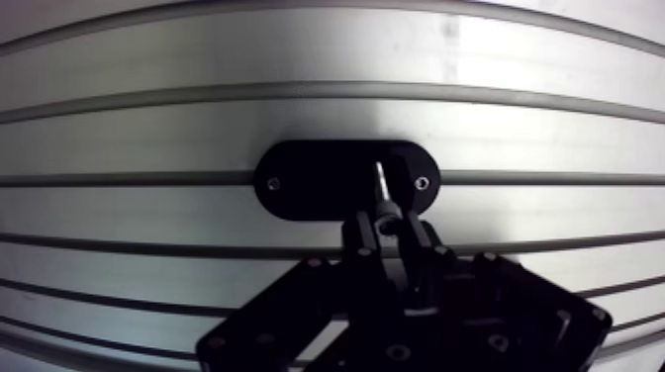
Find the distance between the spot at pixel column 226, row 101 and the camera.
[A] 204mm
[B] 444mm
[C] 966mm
[A] 204mm
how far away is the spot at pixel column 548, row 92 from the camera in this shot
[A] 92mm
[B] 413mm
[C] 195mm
[C] 195mm
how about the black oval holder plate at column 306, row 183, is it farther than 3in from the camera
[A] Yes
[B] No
[A] Yes
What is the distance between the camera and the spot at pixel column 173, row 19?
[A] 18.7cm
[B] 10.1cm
[A] 18.7cm
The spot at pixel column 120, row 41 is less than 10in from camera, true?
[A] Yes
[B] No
[A] Yes
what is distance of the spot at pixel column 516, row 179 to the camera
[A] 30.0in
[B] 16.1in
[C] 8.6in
[C] 8.6in
